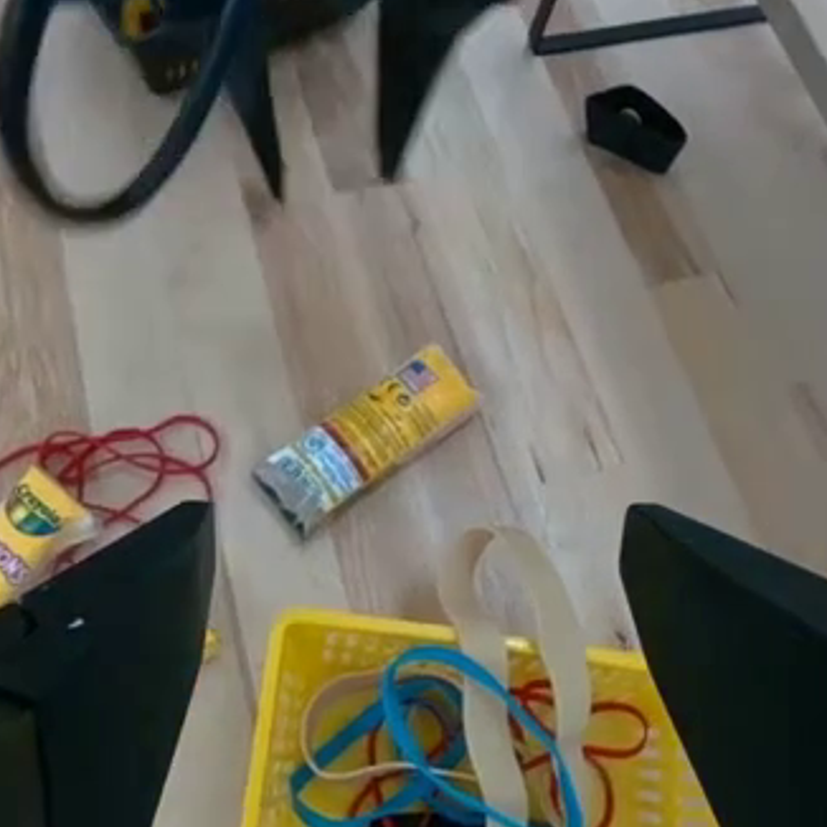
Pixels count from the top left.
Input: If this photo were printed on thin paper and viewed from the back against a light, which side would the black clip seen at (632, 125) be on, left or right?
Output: left
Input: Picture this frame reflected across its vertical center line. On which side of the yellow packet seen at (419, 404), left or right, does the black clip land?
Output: left
